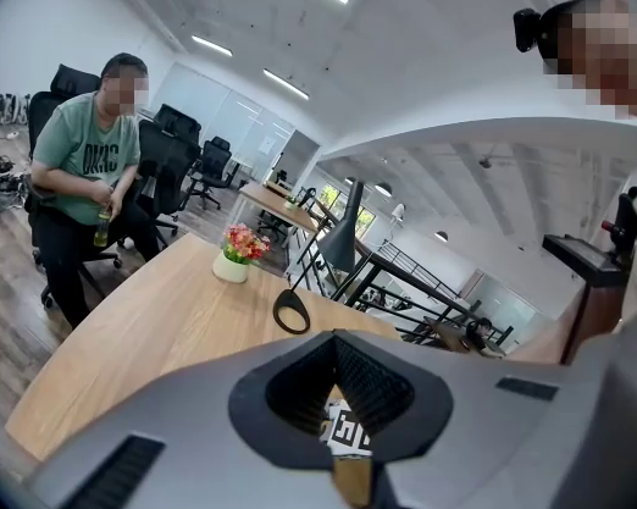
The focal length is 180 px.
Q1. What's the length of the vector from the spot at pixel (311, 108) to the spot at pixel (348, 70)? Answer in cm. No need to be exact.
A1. 164cm

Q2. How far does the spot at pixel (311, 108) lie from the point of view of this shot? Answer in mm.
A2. 3995mm

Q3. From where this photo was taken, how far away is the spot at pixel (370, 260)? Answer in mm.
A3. 1341mm

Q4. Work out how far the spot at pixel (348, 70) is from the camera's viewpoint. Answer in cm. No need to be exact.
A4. 257cm

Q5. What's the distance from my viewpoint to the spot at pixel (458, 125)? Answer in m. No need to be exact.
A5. 0.90m

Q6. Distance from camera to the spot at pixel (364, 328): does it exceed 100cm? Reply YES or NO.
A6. NO

